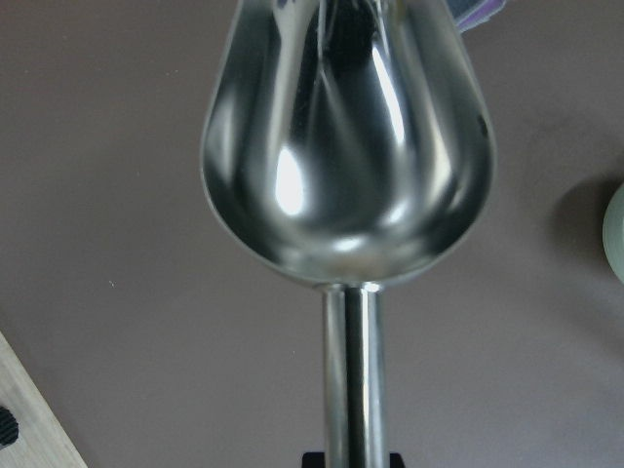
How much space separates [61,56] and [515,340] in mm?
457

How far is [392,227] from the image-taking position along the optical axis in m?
0.132

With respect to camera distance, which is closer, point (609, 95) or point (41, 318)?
point (41, 318)

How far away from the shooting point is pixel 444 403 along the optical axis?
383mm

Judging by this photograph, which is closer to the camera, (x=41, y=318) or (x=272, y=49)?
(x=272, y=49)

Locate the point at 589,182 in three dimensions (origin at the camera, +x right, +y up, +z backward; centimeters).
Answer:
(25.0, 4.5, -40.8)

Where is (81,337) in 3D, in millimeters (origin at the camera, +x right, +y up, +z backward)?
(-187, -85, -363)

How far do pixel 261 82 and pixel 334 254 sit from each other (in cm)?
6.0

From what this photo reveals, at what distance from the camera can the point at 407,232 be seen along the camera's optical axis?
134 mm

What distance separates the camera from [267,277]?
0.379 meters

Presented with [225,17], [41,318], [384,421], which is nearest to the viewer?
[384,421]

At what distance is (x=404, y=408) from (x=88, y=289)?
27.9cm

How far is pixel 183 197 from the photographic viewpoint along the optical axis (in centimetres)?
37.8

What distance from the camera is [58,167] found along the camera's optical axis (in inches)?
14.65

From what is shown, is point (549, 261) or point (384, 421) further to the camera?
point (549, 261)

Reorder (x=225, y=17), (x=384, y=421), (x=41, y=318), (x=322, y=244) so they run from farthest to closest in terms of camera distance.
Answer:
(x=225, y=17) → (x=41, y=318) → (x=322, y=244) → (x=384, y=421)

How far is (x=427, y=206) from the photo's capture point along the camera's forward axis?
137 millimetres

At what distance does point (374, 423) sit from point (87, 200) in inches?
13.42

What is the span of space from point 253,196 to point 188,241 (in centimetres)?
25.5

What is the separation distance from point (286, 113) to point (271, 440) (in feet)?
1.023

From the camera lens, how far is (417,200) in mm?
136

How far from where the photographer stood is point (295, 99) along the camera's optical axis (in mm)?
138

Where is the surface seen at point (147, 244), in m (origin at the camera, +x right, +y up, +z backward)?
(-0.137, -0.010, -0.373)
